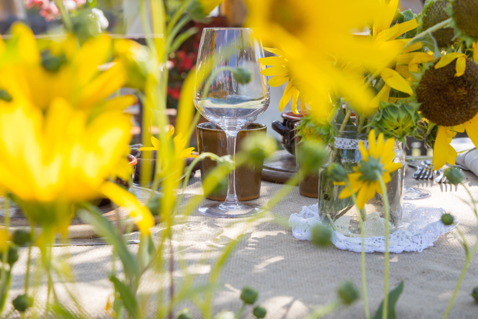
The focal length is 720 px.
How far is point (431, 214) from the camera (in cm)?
79.0
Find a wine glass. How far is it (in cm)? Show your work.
Pixel: (230, 98)
Endpoints: (229, 28), (232, 217)
Size in pixels = √((232 − 229)² + (217 − 28)²) = 189 px
True size ≈ 21.8 cm
Distance from the camera = focal length × true size / size in pixels = 720 × 21.8 / 189 = 83.0 cm
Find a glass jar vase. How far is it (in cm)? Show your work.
Pixel: (346, 206)
Endpoints: (347, 124), (367, 236)
Size in pixels = √((367 − 347)² + (236 − 124)²) = 114 px
True size ≈ 11.5 cm
Distance from the camera = focal length × true size / size in pixels = 720 × 11.5 / 114 = 72.6 cm
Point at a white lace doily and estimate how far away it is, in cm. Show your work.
Pixel: (399, 241)
Endpoints: (288, 225), (455, 226)
Size in pixels = √((455 − 288)² + (226 − 225)²) = 167 px
True size ≈ 17.1 cm
Distance from the camera = focal length × true size / size in pixels = 720 × 17.1 / 167 = 73.7 cm
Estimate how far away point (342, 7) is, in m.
0.446
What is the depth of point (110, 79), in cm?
45.5
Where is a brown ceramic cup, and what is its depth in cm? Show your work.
Pixel: (220, 148)
Endpoints: (208, 122), (252, 198)
Size in pixels = √((252 − 208)² + (198 − 122)²) = 88 px
True size ≈ 11.1 cm
Distance from the camera = focal length × true size / size in pixels = 720 × 11.1 / 88 = 90.8 cm
